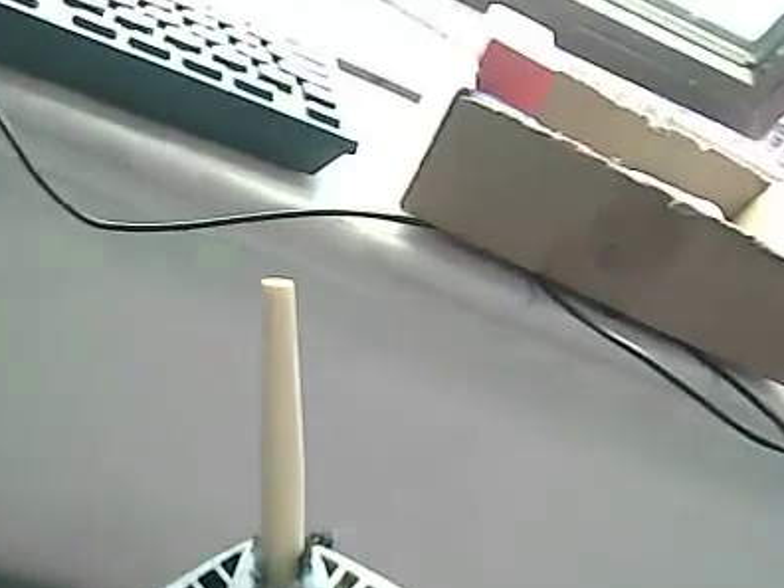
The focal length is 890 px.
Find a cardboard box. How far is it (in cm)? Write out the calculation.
Position in the image: (624, 226)
Endpoints: (610, 310), (669, 193)
Size in pixels = sqrt((669 - 610)**2 + (310 - 193)**2) = 131 px
Actual size ~ 5.1 cm
Depth = focal length * actual size / size in pixels = 890 * 5.1 / 131 = 34.6 cm
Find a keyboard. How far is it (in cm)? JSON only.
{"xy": [107, 30], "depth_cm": 32.1}
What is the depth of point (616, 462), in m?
0.430
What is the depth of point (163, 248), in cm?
37.3
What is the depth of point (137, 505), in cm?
46.3
